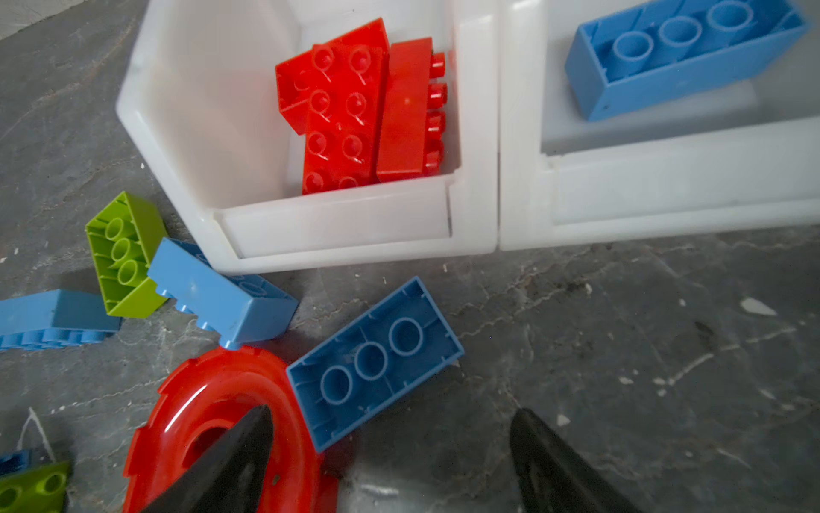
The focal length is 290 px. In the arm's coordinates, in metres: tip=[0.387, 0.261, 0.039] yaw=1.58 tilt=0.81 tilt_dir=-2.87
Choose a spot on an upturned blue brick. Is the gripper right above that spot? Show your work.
Upturned blue brick: pixel (375, 359)
Where the gripper would land: (409, 405)
Gap right in the picture ≈ -0.010 m
Gap up in the picture ≈ 0.017 m
Picture right, in the arm's axes = (cos(yaw), sin(yaw)) = (cos(1.58), sin(1.58)) = (-0.009, 1.000)
Picture up, in the arm's axes = (-sin(yaw), cos(yaw)) = (-1.000, -0.009)
Move = gap right · picture right + gap up · picture up = -0.010 · (-0.009, 1.000) + 0.017 · (-1.000, -0.009) = (-0.017, -0.010) m
Target = tip + move = (0.387, 0.261) + (-0.017, -0.010) = (0.370, 0.251) m
Length of the move = √((-0.017)² + (-0.010)²) = 0.01972 m
Lined up (within 0.02 m)? 0.01972 < 0.02, so yes
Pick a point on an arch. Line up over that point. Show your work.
Arch: pixel (212, 412)
Where the gripper would land: (409, 405)
Gap right in the picture ≈ -0.087 m
Gap up in the picture ≈ -0.003 m
Picture right, in the arm's axes = (cos(yaw), sin(yaw)) = (cos(1.58), sin(1.58)) = (-0.009, 1.000)
Picture up, in the arm's axes = (-sin(yaw), cos(yaw)) = (-1.000, -0.009)
Move = gap right · picture right + gap up · picture up = -0.087 · (-0.009, 1.000) + (-0.003) · (-1.000, -0.009) = (0.004, -0.087) m
Target = tip + move = (0.387, 0.261) + (0.004, -0.087) = (0.391, 0.174) m
Length of the move = √(0.004² + (-0.087)²) = 0.087 m
Lined up before moving (within 0.02 m)? 0.087 ≥ 0.02, so no
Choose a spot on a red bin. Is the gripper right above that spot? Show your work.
Red bin: pixel (338, 222)
Where the gripper would land: (409, 405)
Gap right in the picture ≈ -0.017 m
Gap up in the picture ≈ 0.063 m
Picture right, in the arm's axes = (cos(yaw), sin(yaw)) = (cos(1.58), sin(1.58)) = (-0.009, 1.000)
Picture up, in the arm's axes = (-sin(yaw), cos(yaw)) = (-1.000, -0.009)
Move = gap right · picture right + gap up · picture up = -0.017 · (-0.009, 1.000) + 0.063 · (-1.000, -0.009) = (-0.063, -0.018) m
Target = tip + move = (0.387, 0.261) + (-0.063, -0.018) = (0.324, 0.243) m
Length of the move = √((-0.063)² + (-0.018)²) = 0.066 m
Lined up (within 0.02 m)? 0.066 ≥ 0.02, so no
